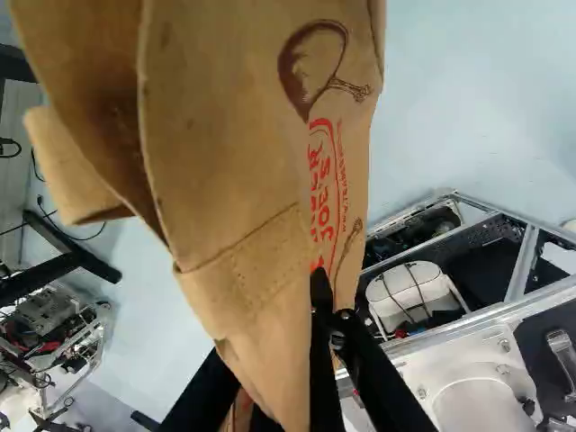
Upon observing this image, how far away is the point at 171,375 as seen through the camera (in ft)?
4.47

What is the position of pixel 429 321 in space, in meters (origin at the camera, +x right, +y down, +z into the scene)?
(0.263, 0.192, 0.419)

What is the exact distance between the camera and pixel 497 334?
297mm

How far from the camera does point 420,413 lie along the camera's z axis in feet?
0.26

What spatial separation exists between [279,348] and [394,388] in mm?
50

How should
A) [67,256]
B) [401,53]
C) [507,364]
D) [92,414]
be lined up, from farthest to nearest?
[92,414]
[67,256]
[401,53]
[507,364]

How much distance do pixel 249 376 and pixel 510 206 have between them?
1.05 meters

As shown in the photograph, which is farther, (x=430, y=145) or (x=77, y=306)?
(x=77, y=306)

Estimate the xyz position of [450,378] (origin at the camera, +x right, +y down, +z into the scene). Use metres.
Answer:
(0.236, 0.237, 0.321)

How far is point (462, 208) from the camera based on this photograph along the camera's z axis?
27.99 inches

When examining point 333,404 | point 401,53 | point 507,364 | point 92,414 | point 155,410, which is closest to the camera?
point 333,404

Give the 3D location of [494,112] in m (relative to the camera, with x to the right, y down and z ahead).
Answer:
(0.644, -0.363, 0.680)

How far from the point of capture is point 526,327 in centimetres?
30.8

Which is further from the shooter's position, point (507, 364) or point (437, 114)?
point (437, 114)

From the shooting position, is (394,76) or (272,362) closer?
(272,362)

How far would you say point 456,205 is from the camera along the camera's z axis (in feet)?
2.29

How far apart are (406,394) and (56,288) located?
1.70 m

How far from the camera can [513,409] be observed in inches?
10.54

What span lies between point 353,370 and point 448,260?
521 millimetres

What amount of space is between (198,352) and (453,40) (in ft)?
5.91

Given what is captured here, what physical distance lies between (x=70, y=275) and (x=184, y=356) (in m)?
0.81

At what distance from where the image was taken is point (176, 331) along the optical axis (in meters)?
1.22

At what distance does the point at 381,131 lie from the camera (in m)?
0.75
